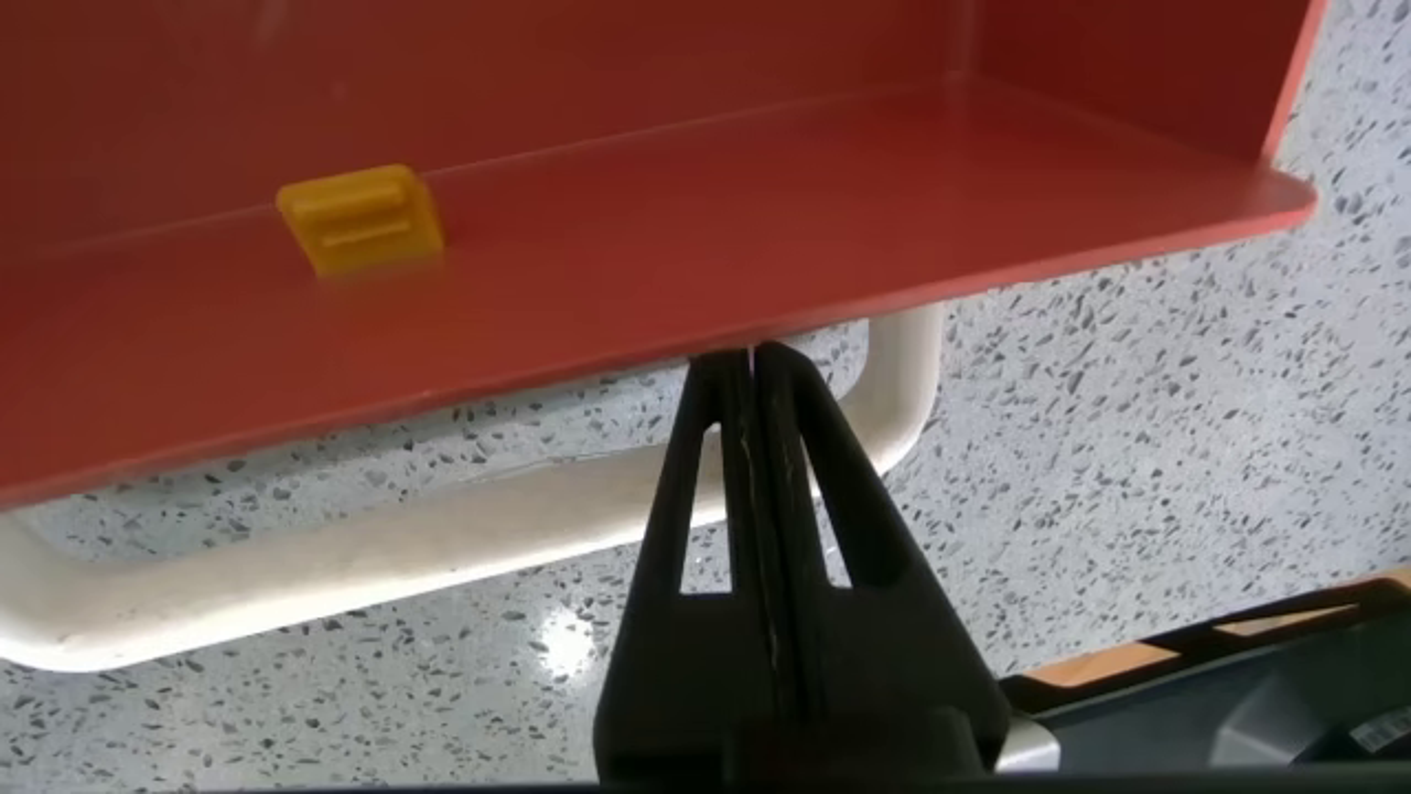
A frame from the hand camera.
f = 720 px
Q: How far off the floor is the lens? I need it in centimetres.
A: It's 12.1 cm up.
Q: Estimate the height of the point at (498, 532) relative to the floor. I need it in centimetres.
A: Its height is 3.1 cm.
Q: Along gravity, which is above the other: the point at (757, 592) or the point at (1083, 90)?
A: It's the point at (757, 592).
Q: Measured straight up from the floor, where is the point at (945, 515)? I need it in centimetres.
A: It's 0.0 cm up.
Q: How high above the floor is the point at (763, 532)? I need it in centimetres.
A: It's 6.1 cm up.
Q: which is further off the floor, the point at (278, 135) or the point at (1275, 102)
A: The point at (1275, 102) is higher.
